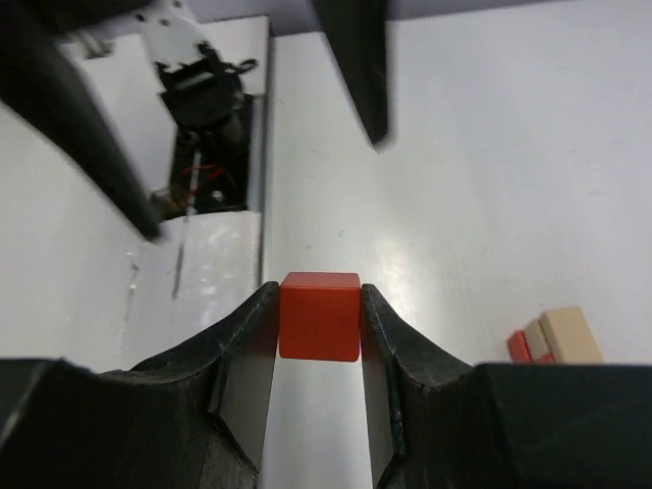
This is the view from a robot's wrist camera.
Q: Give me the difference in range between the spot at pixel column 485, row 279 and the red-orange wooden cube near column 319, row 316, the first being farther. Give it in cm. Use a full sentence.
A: From the camera, the spot at pixel column 485, row 279 is more distant than the red-orange wooden cube near column 319, row 316 by 27.5cm.
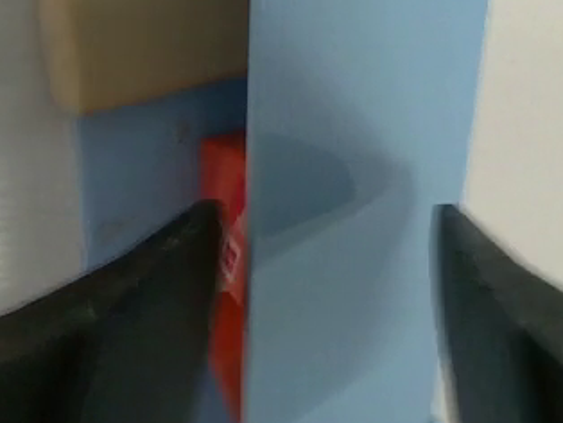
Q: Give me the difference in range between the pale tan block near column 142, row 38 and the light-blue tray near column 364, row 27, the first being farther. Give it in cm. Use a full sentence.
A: From the camera, the pale tan block near column 142, row 38 is more distant than the light-blue tray near column 364, row 27 by 3.1cm.
